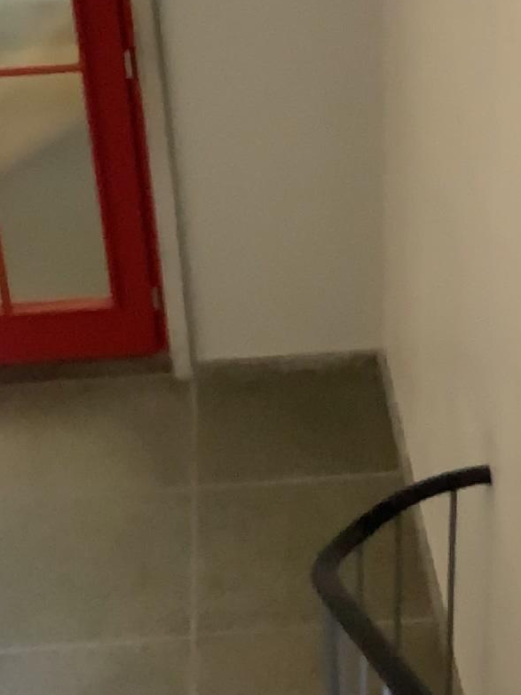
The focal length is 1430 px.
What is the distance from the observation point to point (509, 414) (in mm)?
2748

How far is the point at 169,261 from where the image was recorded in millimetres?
4826

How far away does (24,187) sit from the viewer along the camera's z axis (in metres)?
4.84

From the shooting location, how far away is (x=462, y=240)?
125 inches

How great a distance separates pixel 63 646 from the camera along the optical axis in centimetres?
393

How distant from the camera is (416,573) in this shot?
306 centimetres

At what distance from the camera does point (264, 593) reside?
4.08m

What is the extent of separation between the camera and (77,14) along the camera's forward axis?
15.0 ft

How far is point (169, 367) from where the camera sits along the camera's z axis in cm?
500
